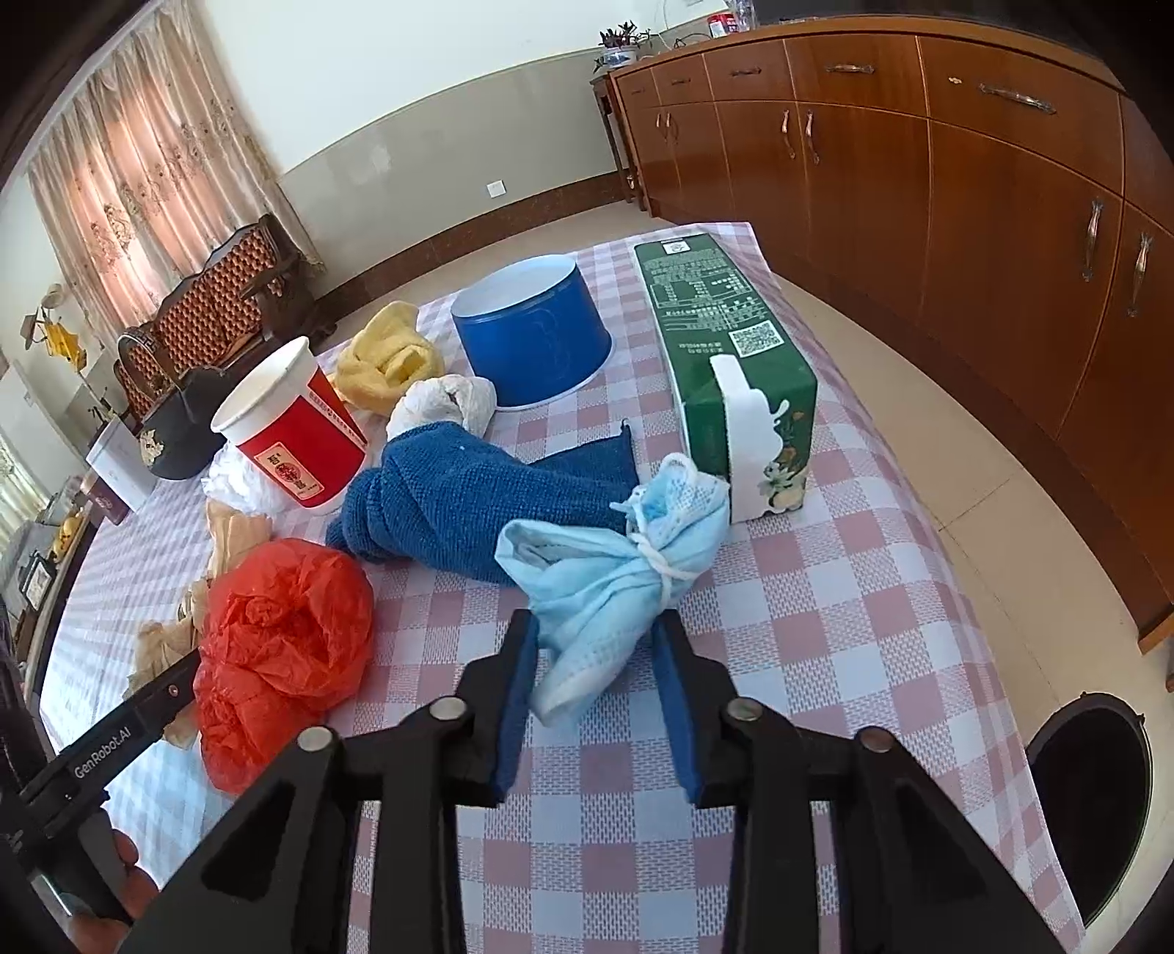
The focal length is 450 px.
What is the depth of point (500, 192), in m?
1.979
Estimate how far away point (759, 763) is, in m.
0.061
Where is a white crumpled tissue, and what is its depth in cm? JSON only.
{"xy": [448, 401], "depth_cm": 19.0}
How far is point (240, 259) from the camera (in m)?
1.582
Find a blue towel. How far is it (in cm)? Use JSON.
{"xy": [470, 507], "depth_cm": 13.4}
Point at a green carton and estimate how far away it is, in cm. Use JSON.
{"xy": [734, 353], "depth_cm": 11.7}
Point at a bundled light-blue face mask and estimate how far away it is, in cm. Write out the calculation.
Pixel: (610, 573)
Edge pixels: (537, 521), (654, 620)
Apparent size = √((654 - 537)² + (620 - 521)²) = 153 px
True size ≈ 4.0 cm
Distance = focal length × true size / apparent size = 450 × 4.0 / 153 = 11.8 cm
